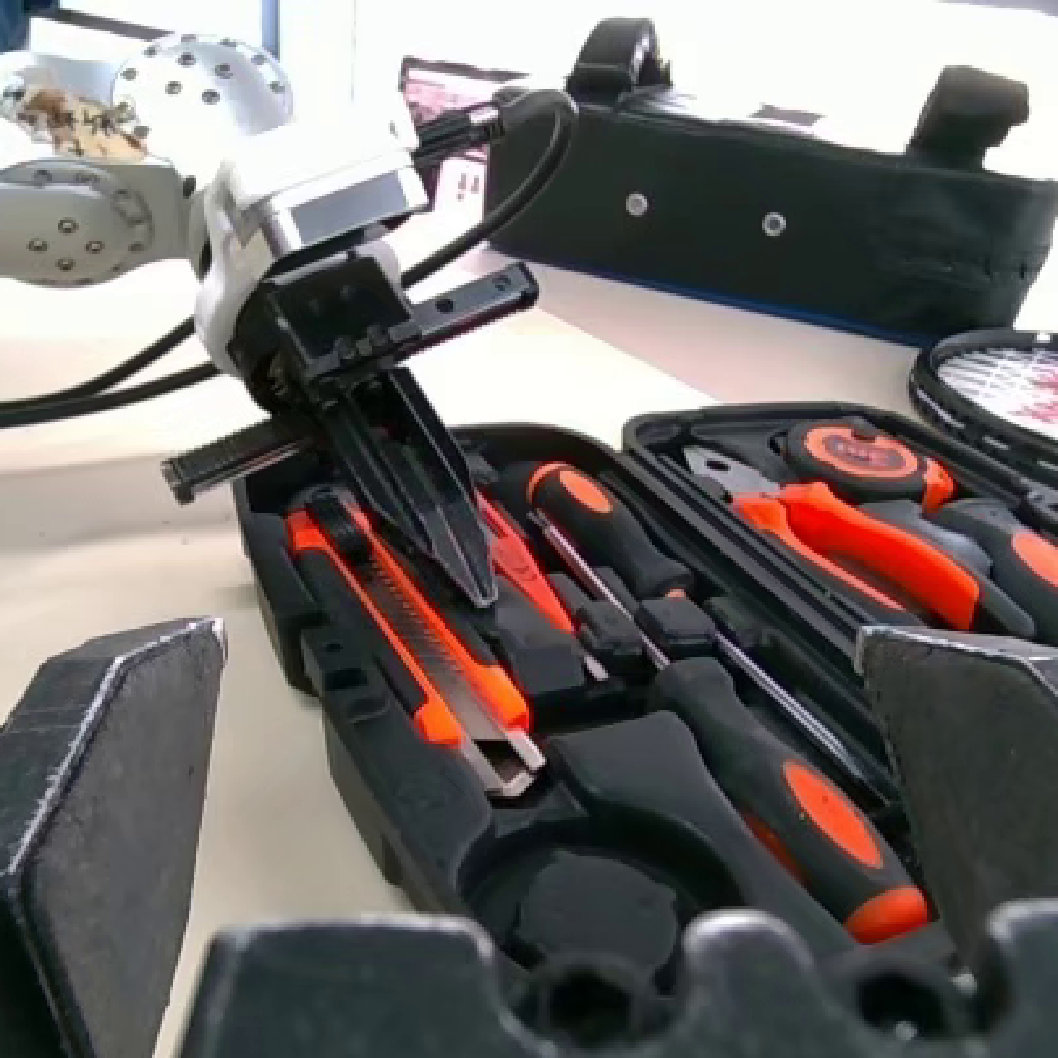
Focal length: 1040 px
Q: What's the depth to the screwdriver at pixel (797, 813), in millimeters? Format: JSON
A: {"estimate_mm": 231}
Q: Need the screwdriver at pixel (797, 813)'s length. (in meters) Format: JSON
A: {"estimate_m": 0.088}
